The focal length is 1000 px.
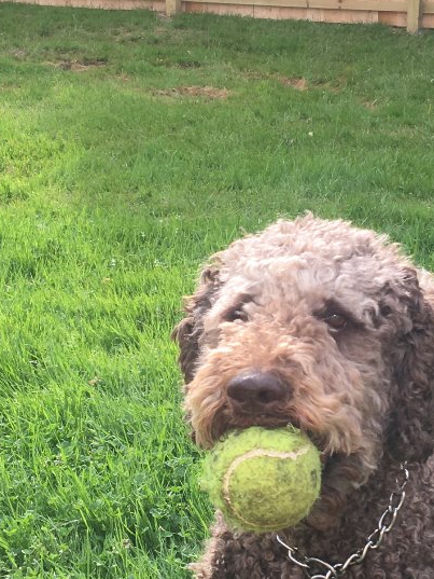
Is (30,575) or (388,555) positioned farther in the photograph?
(30,575)

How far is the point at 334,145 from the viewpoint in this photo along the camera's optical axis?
7091 mm

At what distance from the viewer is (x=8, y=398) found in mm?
3760

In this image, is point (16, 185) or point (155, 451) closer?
point (155, 451)

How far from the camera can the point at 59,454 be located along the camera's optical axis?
11.1 ft

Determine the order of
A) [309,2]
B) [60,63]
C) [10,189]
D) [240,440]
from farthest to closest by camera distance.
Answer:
[309,2] > [60,63] > [10,189] > [240,440]

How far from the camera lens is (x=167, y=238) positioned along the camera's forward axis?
5357mm

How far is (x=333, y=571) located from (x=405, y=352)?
0.46 metres

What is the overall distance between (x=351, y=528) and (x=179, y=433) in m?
1.58

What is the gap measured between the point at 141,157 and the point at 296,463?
5366mm

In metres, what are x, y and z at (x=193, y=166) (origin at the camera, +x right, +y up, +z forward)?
(-0.15, 0.80, 6.58)

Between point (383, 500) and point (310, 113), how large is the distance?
6.25 meters

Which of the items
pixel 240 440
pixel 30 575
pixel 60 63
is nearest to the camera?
pixel 240 440

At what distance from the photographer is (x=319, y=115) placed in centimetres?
787

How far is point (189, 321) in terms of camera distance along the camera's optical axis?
2138 millimetres

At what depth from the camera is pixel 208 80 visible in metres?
9.14

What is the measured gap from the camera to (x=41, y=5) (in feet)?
40.0

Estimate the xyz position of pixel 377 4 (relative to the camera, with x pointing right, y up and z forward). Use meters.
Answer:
(1.81, 3.19, 11.28)

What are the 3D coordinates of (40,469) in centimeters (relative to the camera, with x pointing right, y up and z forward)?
(-57, -59, 329)

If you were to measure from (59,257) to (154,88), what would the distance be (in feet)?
13.4

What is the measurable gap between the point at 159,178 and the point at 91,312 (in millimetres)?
2052

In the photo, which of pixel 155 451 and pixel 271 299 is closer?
pixel 271 299

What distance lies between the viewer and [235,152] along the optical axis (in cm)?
684
